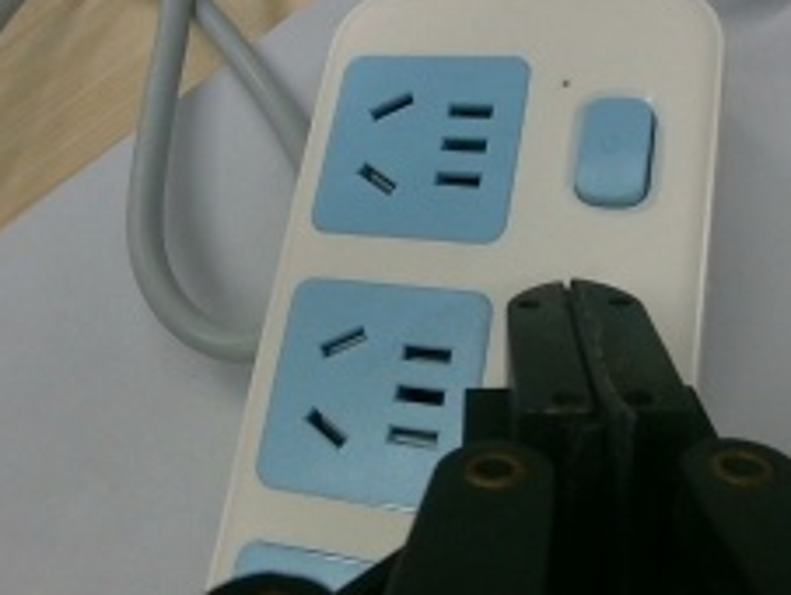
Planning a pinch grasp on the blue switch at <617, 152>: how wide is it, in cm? 1 cm
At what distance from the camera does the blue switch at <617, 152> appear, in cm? 12 cm
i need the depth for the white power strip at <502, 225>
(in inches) 5 in
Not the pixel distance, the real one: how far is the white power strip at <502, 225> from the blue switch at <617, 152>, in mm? 22 mm
